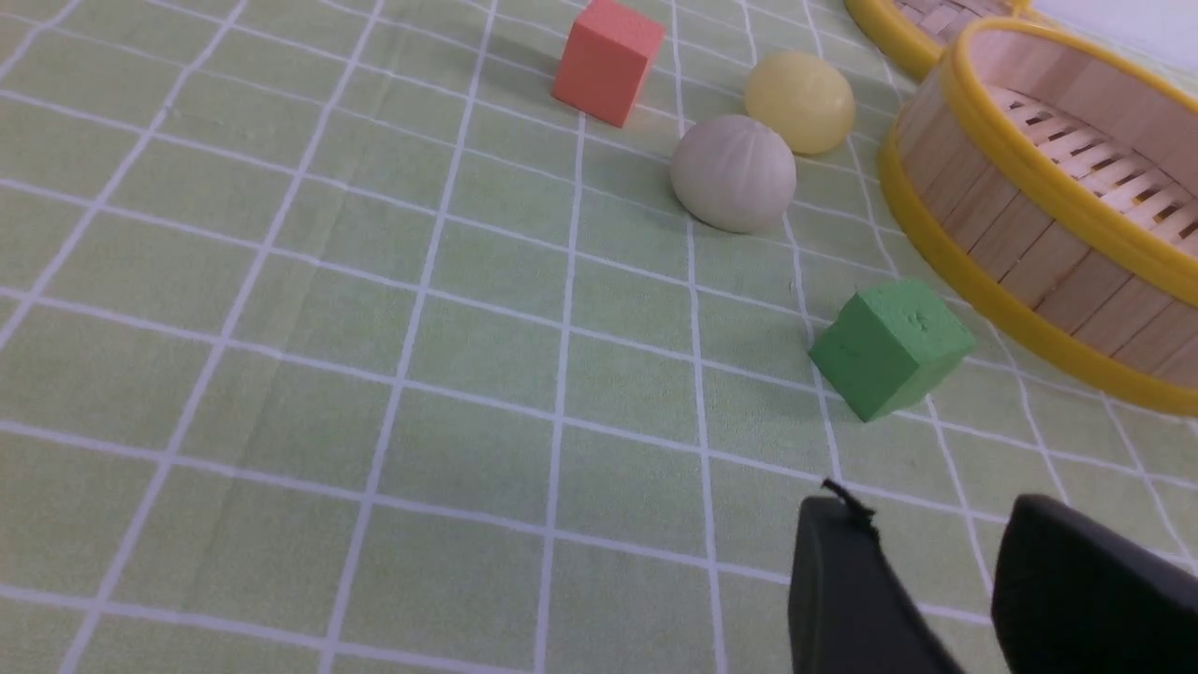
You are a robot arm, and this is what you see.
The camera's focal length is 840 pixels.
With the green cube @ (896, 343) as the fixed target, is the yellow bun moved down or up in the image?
down
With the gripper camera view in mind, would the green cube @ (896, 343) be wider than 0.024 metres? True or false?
true
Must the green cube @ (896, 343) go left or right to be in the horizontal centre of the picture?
left
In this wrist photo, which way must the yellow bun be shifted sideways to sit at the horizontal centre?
left
